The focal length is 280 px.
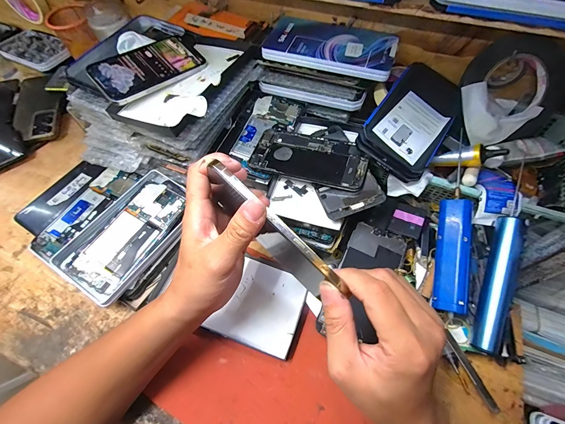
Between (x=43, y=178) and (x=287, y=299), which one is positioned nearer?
(x=287, y=299)

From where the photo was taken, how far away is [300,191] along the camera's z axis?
1.261ft

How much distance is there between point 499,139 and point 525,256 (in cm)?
16.5

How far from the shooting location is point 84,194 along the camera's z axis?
1.385 ft

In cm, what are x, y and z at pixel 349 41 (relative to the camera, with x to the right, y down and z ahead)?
(9.4, -24.0, 40.2)

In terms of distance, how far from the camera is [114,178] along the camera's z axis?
440 mm

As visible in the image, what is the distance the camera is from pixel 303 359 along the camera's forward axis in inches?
12.78

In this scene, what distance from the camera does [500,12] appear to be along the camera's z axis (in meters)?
0.306

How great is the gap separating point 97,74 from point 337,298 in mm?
394

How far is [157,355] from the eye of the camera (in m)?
0.263

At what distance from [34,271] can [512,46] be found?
0.679 metres

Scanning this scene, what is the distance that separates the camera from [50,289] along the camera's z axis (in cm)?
37.7

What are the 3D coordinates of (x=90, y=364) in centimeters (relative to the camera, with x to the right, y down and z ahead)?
(-17.3, 13.7, 25.6)

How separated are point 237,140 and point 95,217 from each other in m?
0.227

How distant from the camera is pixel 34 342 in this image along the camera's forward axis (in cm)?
34.1

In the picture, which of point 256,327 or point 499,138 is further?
point 499,138

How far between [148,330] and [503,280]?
1.218 ft

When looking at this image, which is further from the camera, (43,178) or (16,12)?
(16,12)

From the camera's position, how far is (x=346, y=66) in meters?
0.382

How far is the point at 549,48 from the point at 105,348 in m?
0.588

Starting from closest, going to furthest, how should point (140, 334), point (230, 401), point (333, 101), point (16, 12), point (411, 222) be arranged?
point (140, 334) < point (230, 401) < point (411, 222) < point (333, 101) < point (16, 12)

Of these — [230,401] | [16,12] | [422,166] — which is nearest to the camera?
[230,401]

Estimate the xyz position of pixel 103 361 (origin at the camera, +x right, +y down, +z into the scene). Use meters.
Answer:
(-0.160, 0.134, 0.255)
